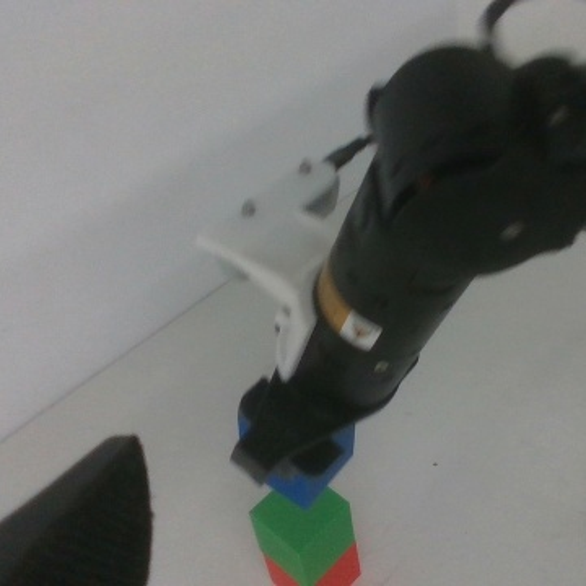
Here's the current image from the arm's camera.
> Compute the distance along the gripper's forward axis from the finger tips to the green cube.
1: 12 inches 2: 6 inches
1: 12 inches
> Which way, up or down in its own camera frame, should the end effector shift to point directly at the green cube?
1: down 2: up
1: down
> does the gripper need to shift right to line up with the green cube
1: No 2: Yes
1: No
